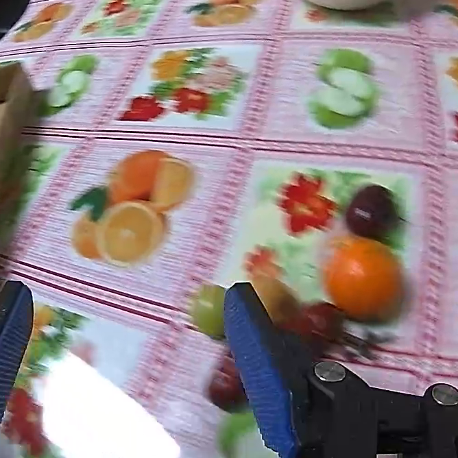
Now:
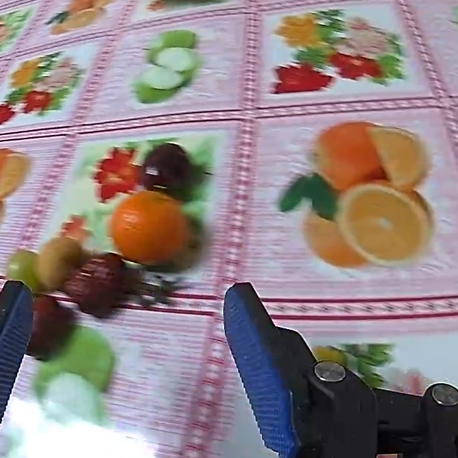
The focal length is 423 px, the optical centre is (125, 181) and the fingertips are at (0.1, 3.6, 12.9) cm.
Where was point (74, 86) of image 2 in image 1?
[237, 92]
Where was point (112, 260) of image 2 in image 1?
[327, 309]
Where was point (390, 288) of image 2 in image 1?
out of view
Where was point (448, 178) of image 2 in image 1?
out of view
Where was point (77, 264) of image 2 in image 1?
[286, 311]
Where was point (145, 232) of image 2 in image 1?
[372, 286]
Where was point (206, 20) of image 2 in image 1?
[374, 44]
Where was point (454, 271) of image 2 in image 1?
out of view
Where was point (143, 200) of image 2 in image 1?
[366, 250]
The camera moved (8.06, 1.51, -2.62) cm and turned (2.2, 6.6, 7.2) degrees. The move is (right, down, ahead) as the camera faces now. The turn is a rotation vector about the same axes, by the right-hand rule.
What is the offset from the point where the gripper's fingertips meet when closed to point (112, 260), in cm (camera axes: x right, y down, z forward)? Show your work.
Match in image 1: (327, 309)
Lens distortion: too large to triangulate
Depth ≈ 19.3 cm
Right of the camera = (x - centre x) · depth / focal length = (112 - 125) · 19.3 / 423 = -0.6 cm
Down from the camera = (y - centre y) · depth / focal length = (260 - 181) · 19.3 / 423 = 3.6 cm
Offset = (right, down, depth) - fingertips = (-0.6, 3.6, 19.3) - (0.1, 3.6, 12.9) = (-0.7, 0.0, 6.4) cm
Between the fingers? no
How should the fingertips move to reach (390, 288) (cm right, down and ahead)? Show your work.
Match in image 1: out of view, so can't triangulate
Depth ≈ 14.9 cm
Right of the camera ≈ 11.2 cm
Down from the camera ≈ 4.5 cm
Offset = (right, down, depth) - fingertips = (11.2, 4.5, 14.9) - (0.1, 3.6, 12.9) = (11.1, 0.9, 2.0) cm
Between the fingers? no
